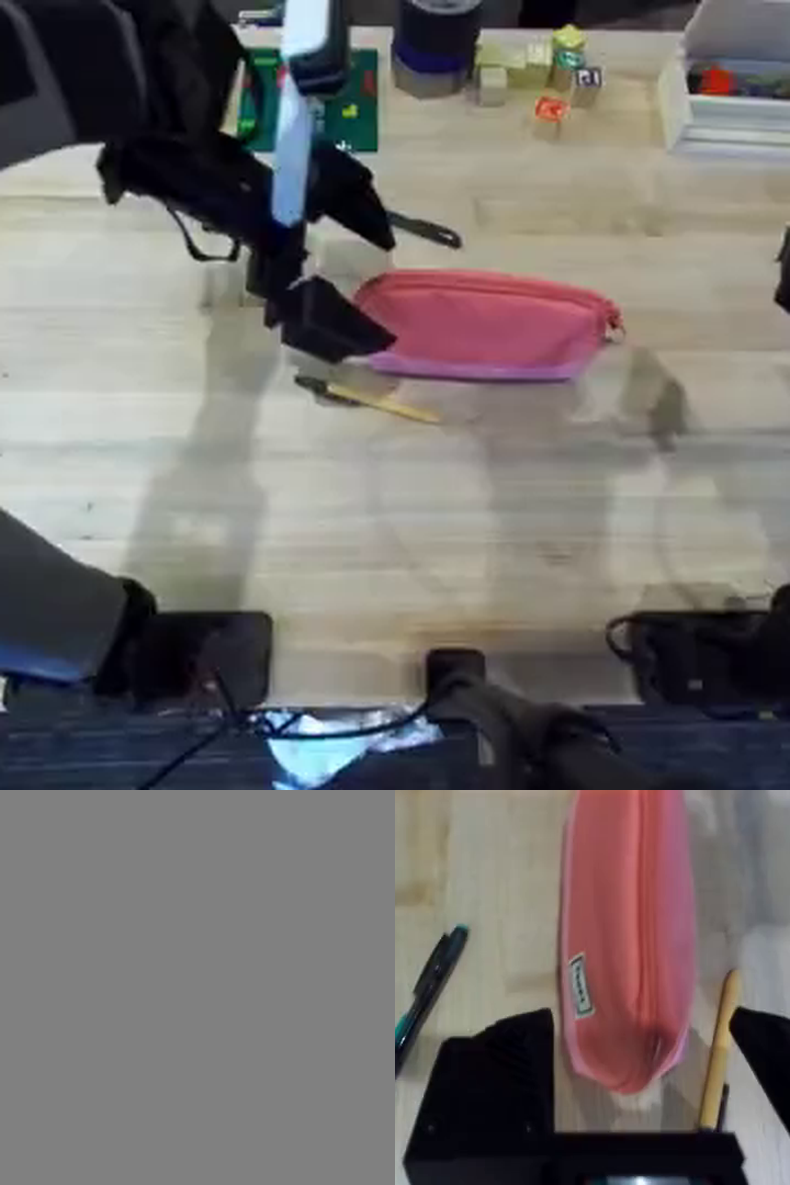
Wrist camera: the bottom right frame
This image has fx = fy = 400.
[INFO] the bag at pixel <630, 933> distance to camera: 20.4 centimetres
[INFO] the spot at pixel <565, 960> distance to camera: 25.8 centimetres
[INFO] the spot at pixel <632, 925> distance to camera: 20.4 centimetres
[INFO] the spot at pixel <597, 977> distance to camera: 22.6 centimetres
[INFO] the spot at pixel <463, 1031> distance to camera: 26.0 centimetres
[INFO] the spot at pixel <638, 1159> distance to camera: 9.0 centimetres
